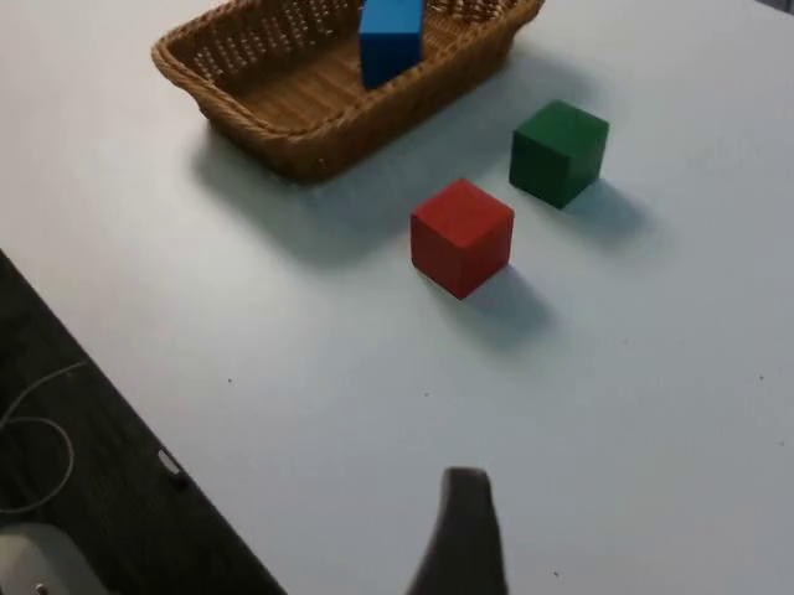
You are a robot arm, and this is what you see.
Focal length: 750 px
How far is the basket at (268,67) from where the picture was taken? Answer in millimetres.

672 mm

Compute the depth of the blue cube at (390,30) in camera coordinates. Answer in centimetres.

60.3 cm

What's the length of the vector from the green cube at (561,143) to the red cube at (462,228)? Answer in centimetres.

11.0 cm

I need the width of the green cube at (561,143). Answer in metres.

0.072 m

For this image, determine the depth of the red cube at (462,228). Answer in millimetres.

481 mm

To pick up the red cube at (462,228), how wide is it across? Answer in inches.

2.8 in

